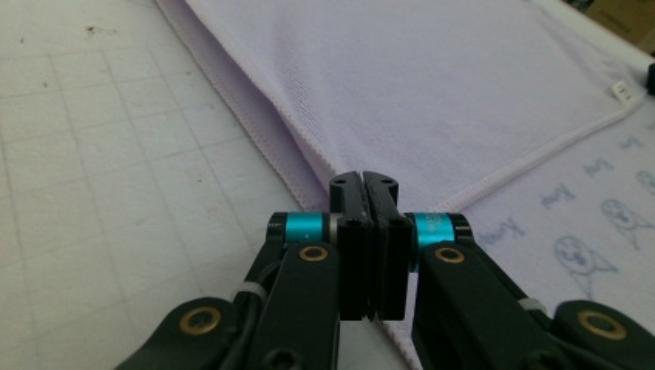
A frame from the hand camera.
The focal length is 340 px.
the spot at pixel (456, 94) camera range: 21.2 cm
closest to lens, the spot at pixel (107, 315) or the spot at pixel (237, 248): the spot at pixel (107, 315)
the spot at pixel (416, 100) distance from lens: 19.6 cm
distance from camera to the spot at pixel (624, 262): 15.9 cm
